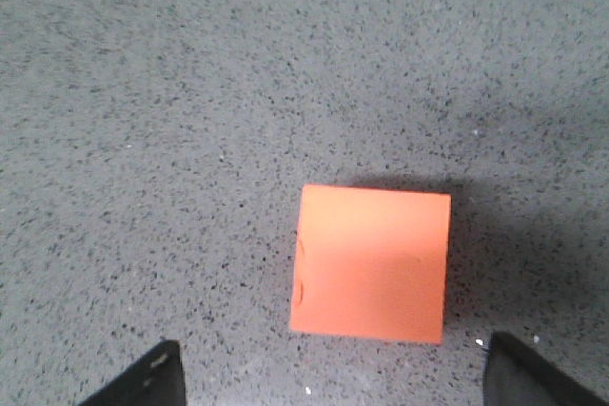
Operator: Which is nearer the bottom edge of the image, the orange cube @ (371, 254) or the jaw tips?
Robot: The jaw tips are nearer the bottom of the image than the orange cube @ (371, 254).
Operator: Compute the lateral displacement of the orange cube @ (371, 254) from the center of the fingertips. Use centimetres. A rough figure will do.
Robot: 1 centimetre to the right, more or less.
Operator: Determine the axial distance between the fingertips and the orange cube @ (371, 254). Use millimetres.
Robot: Still 96 millimetres.
